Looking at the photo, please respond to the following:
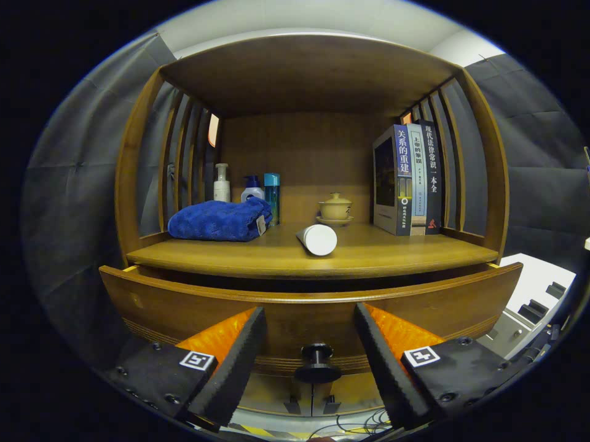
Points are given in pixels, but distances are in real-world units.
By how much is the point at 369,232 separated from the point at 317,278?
0.227m

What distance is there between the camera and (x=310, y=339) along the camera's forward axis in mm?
145

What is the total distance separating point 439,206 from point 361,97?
36.1 centimetres

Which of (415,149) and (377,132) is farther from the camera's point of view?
(377,132)

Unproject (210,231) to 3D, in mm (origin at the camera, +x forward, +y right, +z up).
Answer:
(320, -143, -18)

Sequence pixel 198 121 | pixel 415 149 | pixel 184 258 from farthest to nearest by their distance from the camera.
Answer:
pixel 198 121 > pixel 415 149 > pixel 184 258

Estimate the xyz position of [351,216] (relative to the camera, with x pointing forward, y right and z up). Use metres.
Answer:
(0.557, 0.161, 0.016)

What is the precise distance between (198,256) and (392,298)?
0.235m

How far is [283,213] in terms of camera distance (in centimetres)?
57.7

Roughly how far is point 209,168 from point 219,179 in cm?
4.7

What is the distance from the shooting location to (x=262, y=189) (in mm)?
558

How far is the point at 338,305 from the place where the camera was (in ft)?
0.469

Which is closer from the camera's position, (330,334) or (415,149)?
(330,334)

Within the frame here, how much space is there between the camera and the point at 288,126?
530 millimetres

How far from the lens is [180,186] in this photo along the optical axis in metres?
0.378

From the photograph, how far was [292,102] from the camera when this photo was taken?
1.508 ft

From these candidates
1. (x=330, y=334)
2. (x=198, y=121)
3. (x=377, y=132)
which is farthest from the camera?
(x=377, y=132)

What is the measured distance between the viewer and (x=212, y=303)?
0.492 ft

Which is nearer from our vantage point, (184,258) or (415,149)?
(184,258)

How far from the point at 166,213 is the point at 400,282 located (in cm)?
40.9

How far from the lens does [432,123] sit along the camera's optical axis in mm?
304

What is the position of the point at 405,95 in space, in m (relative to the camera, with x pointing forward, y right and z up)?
(0.341, 0.259, 0.359)

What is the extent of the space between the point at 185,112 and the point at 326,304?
499 millimetres
